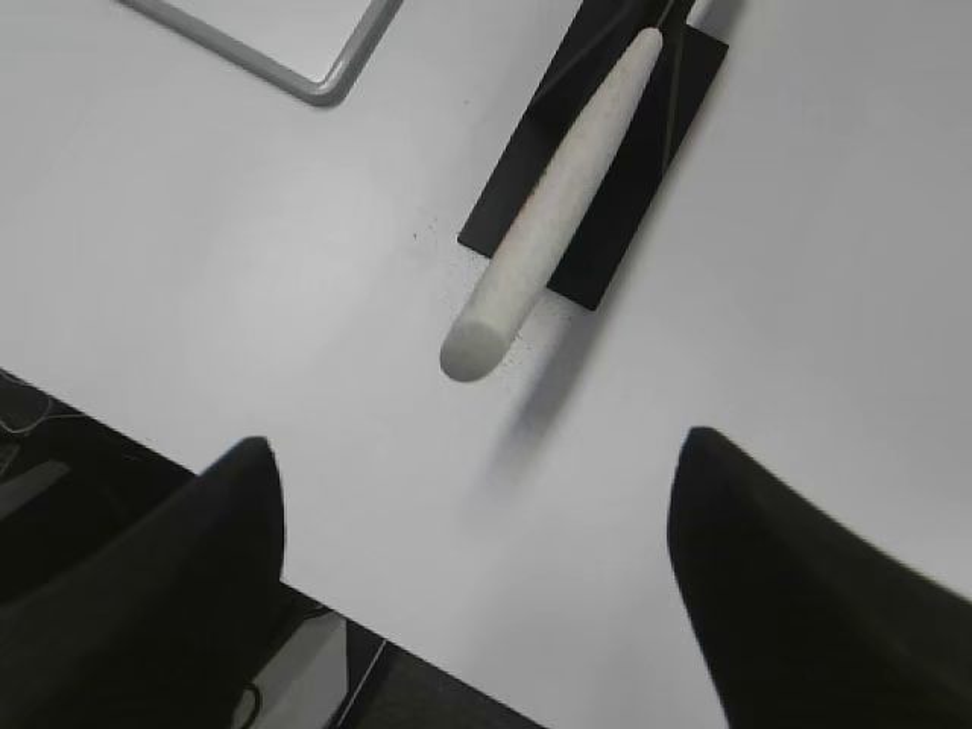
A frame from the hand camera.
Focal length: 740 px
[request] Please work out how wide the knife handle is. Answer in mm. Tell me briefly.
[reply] Somewhere near 18 mm.
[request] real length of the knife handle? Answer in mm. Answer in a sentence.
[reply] It's about 135 mm long.
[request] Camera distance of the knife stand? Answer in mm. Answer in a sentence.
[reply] I'd estimate 378 mm.
